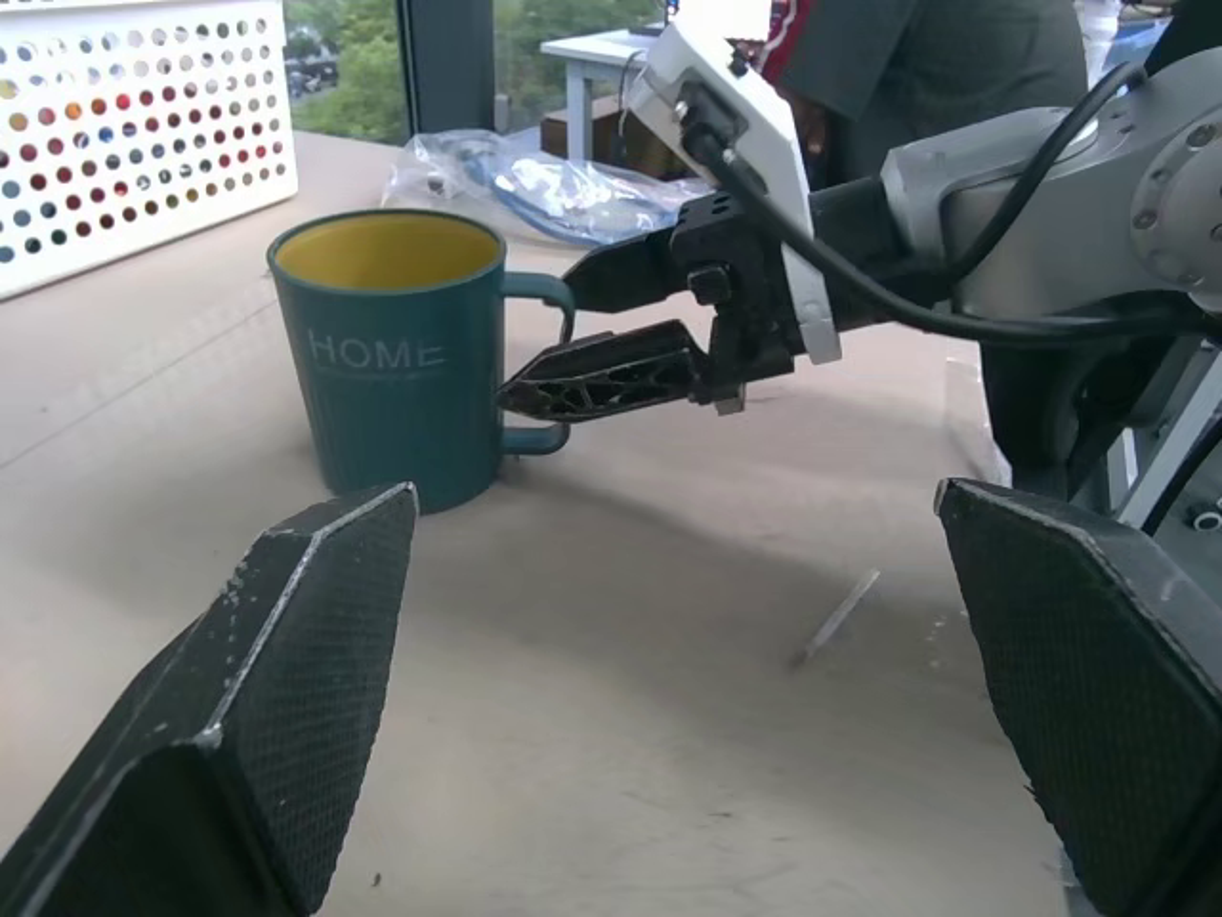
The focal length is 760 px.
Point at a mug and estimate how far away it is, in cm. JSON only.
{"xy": [417, 390], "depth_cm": 25.8}
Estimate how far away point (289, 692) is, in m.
0.065
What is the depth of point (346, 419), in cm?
26.6
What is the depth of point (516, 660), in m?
0.227
